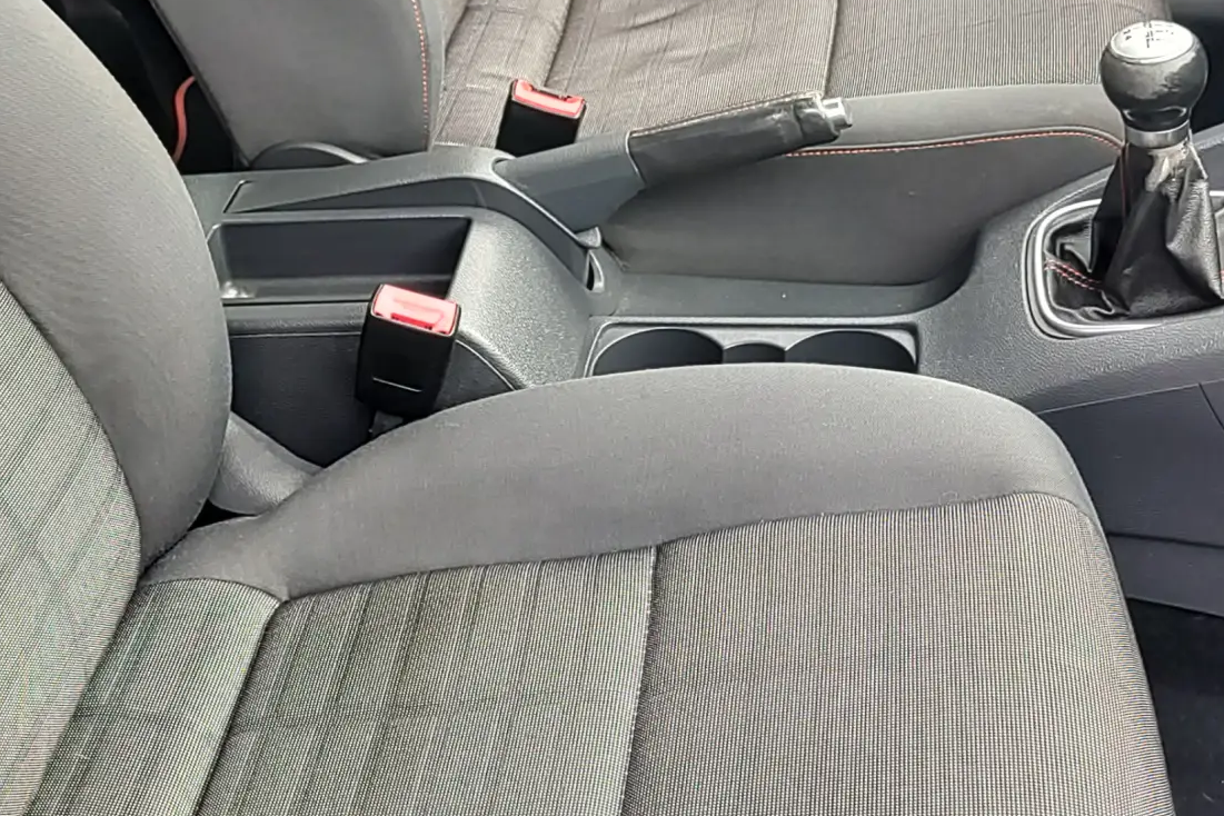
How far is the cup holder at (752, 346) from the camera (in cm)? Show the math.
Endpoints: (598, 350), (913, 348)
Real size ≈ 18.4 cm
Size in pixels = √((913 - 598)² + (350 - 348)²) = 315 px
Focal length ≈ 1900 px
Distance from the camera = focal length × real size / size in pixels = 1900 × 18.4 / 315 = 111.0 cm
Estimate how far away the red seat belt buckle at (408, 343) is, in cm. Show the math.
Endpoints: (420, 292), (387, 415)
Real size ≈ 6.7 cm
Size in pixels = √((420 - 387)² + (415 - 292)²) = 127 px
Distance from the camera = focal length × real size / size in pixels = 1900 × 6.7 / 127 = 100.2 cm
